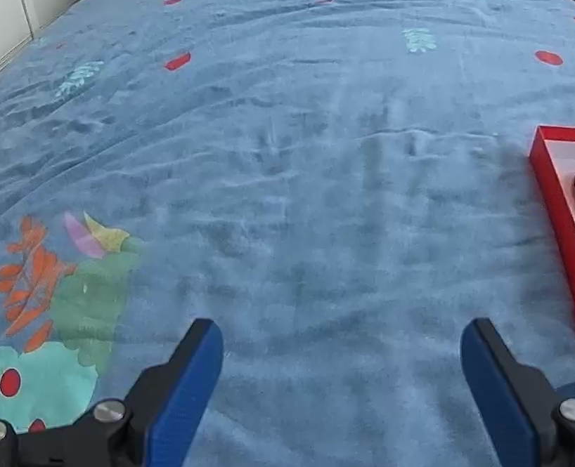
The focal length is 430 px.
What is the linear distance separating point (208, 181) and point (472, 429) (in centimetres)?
29.6

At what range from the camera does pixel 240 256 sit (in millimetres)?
332

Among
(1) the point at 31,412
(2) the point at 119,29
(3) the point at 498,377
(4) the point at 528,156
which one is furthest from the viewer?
(2) the point at 119,29

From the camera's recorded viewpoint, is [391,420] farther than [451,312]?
No

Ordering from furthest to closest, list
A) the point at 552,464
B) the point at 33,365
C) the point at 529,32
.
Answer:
the point at 529,32
the point at 33,365
the point at 552,464

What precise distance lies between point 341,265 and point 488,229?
12.0 cm

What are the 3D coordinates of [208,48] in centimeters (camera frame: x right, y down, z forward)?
(-12.3, -27.0, 59.1)

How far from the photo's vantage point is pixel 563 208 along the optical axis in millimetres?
287

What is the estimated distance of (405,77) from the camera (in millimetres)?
482

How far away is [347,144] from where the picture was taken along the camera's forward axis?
0.40 metres

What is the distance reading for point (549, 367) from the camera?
9.20 inches

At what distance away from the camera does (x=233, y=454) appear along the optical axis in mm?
232

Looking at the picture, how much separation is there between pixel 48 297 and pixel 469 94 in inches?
18.92

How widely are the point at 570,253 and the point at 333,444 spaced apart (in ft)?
0.71

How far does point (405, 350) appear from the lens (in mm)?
261

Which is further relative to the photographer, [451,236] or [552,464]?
[451,236]

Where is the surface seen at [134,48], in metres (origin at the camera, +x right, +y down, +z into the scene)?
(-0.262, -0.300, 0.641)

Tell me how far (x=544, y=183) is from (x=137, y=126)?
426 millimetres

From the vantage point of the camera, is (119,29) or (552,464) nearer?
(552,464)

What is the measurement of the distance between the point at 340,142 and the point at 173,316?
8.73 inches

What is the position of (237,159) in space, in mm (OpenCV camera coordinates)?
(-48, -70, 405)

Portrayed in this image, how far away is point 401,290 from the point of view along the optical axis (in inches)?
11.50

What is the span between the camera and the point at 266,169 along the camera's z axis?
15.42 inches
